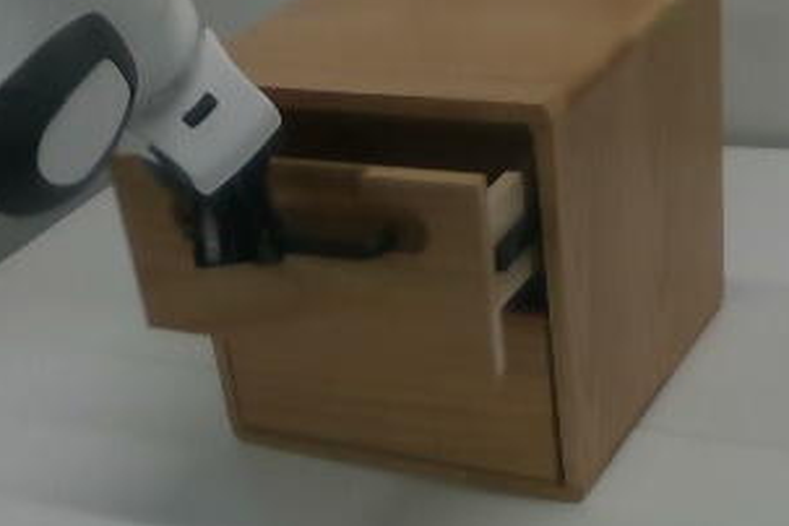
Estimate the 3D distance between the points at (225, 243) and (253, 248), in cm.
4.0
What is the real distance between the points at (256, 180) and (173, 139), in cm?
16.4
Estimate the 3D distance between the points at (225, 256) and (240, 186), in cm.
4.7
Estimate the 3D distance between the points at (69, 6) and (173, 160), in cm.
11.5
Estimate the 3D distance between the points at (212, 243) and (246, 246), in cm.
3.1
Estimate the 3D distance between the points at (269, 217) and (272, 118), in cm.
20.0
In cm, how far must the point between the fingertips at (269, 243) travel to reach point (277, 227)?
1.2
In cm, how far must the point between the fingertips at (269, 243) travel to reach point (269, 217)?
2.2
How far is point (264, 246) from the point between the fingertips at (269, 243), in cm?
3.4
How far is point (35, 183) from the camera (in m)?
0.815
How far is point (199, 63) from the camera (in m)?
0.898
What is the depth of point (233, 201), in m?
1.015
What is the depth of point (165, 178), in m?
0.970
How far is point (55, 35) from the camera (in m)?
0.801
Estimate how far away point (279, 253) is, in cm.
109.5
